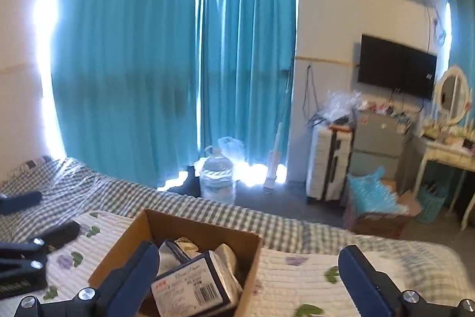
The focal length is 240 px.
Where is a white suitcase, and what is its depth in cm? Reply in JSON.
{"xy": [330, 146], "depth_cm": 166.2}
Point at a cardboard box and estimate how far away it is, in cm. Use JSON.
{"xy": [154, 226], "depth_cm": 41.7}
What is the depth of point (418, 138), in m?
1.561
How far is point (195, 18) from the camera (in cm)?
184.3
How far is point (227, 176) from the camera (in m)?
1.727
